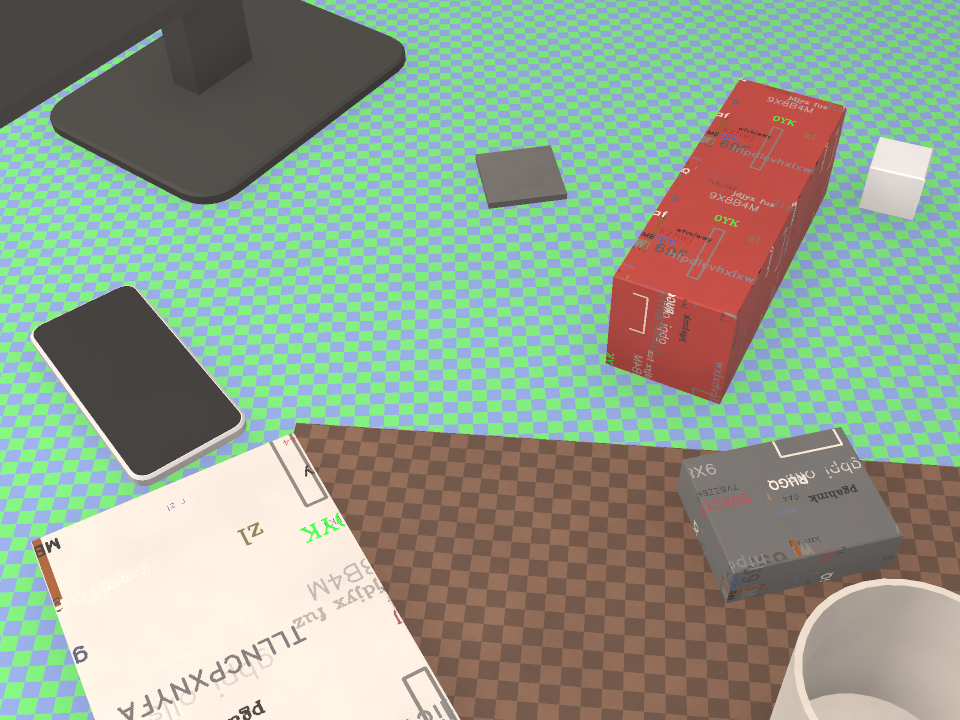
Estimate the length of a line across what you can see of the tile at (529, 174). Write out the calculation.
Real size ≈ 5.3 cm
Edge pixels: (481, 181), (559, 171)
Size in pixels = √((559 - 481)² + (181 - 171)²) = 79 px
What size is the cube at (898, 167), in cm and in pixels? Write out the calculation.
Real size ≈ 4.5 cm
Edge pixels: (886, 213), (906, 143)
Size in pixels = √((906 - 886)² + (213 - 143)²) = 73 px
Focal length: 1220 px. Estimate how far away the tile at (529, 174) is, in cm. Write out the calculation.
Depth = focal length · real size / size in pixels = 1220 · 5.3 / 79 = 81.8 cm
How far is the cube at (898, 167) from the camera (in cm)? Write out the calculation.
Depth = focal length · real size / size in pixels = 1220 · 4.5 / 73 = 75.2 cm
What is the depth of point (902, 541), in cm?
60.8
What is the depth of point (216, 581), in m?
0.583
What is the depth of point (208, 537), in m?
0.600
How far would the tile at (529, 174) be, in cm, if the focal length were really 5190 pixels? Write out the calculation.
Depth = focal length · real size / size in pixels = 5190 · 5.3 / 79 = 348.2 cm
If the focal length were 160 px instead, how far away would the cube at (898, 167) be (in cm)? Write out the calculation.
Depth = focal length · real size / size in pixels = 160 · 4.5 / 73 = 9.9 cm
